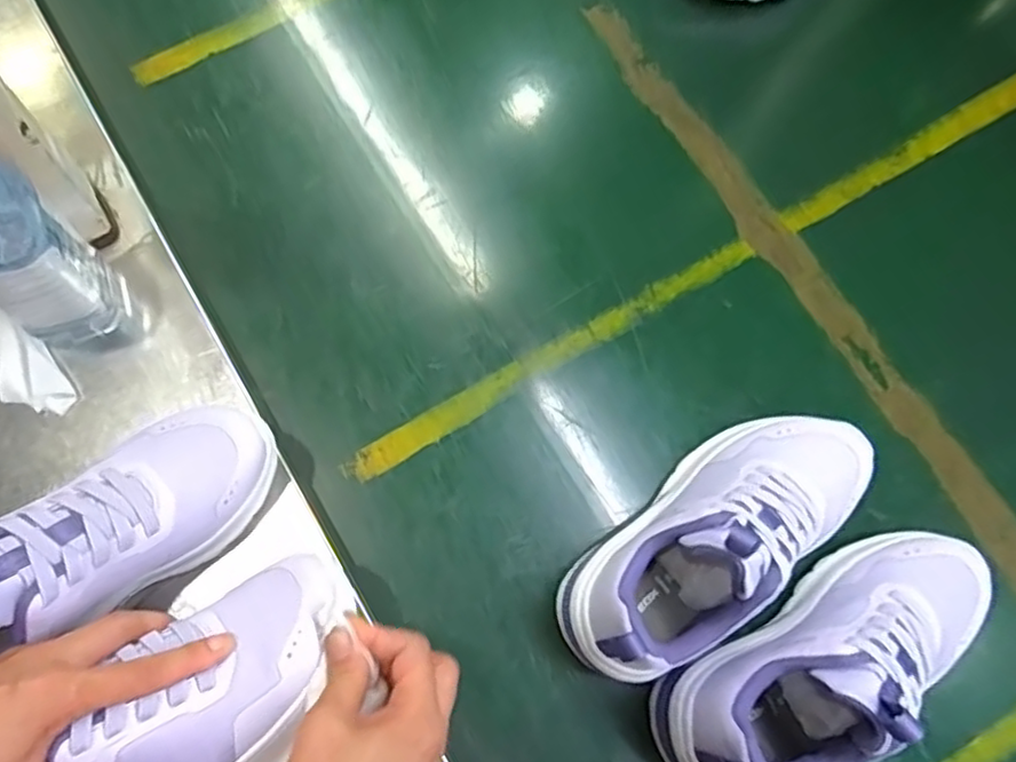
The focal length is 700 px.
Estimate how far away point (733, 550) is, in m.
0.371
